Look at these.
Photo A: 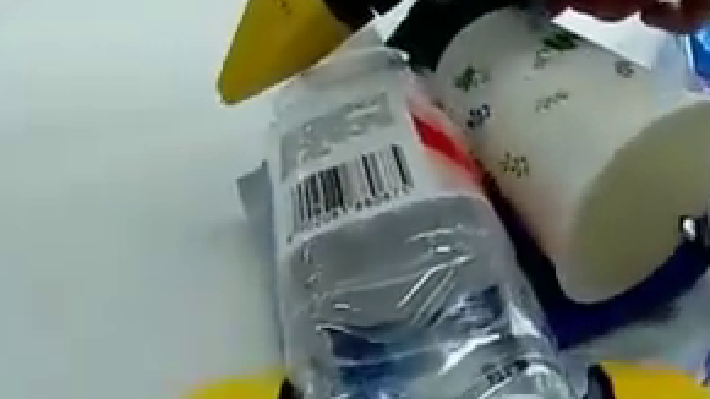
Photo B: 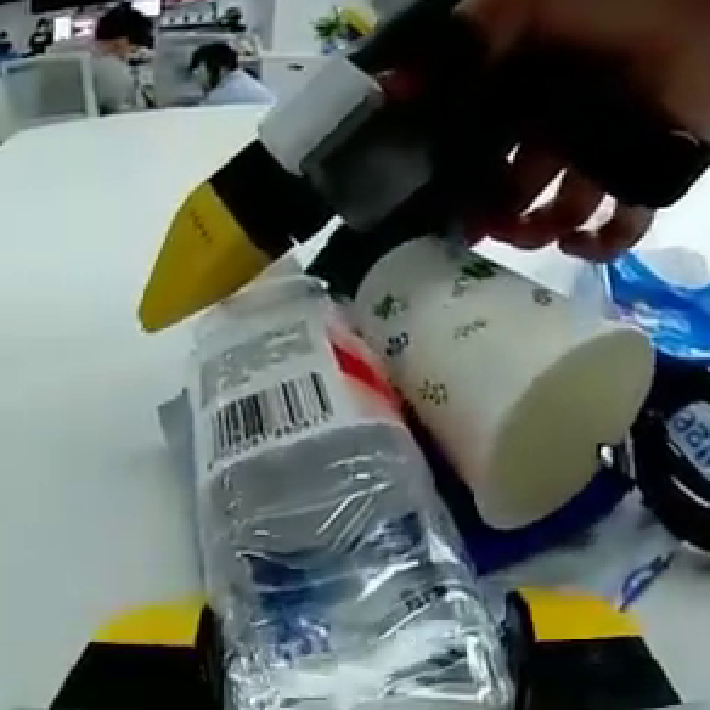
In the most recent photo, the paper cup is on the right.
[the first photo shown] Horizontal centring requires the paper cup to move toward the left.
